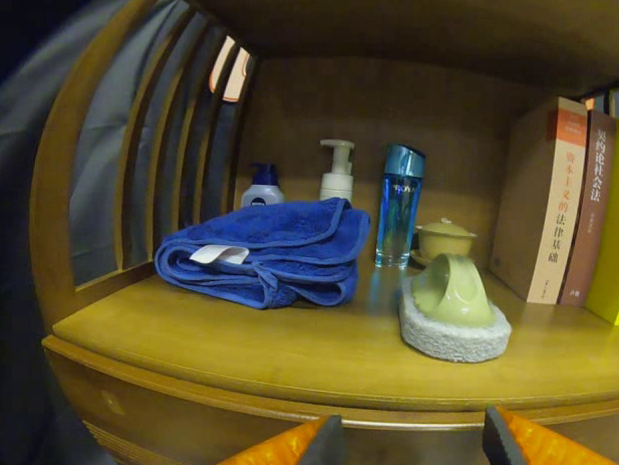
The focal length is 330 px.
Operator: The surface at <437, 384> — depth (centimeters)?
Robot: 14.8
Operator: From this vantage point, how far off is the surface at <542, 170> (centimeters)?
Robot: 30.0
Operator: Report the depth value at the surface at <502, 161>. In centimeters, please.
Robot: 42.9
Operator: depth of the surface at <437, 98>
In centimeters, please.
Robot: 44.1
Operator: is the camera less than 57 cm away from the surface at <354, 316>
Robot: Yep
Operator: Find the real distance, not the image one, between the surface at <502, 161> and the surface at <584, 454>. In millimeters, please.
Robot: 477
